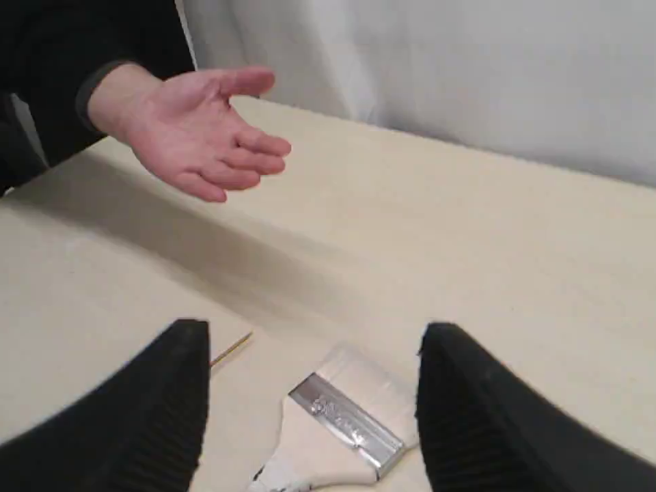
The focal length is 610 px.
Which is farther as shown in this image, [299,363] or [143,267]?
[143,267]

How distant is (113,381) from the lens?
0.089 m

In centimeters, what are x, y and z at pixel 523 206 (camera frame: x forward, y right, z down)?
(64.7, 20.4, -4.2)

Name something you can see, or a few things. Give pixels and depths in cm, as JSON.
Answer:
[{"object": "paintbrush", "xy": [345, 416], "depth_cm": 46.2}]

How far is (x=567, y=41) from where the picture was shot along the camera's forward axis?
1.982 feet

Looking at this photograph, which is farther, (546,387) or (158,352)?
(546,387)

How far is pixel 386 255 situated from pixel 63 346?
12.51 inches

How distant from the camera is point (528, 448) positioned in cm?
7.5

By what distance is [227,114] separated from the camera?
503mm

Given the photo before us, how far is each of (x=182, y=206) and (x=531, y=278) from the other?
16.11 inches

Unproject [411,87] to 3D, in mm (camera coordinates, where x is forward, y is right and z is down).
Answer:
(761, 103, -197)

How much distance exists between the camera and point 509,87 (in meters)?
0.674

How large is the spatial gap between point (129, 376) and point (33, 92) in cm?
56.0

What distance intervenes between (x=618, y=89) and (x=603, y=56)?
0.119 ft

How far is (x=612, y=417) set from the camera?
43.4 cm

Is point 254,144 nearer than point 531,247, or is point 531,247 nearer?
point 254,144

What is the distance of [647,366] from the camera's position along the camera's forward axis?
1.526ft

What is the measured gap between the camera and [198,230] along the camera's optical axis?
0.688 metres
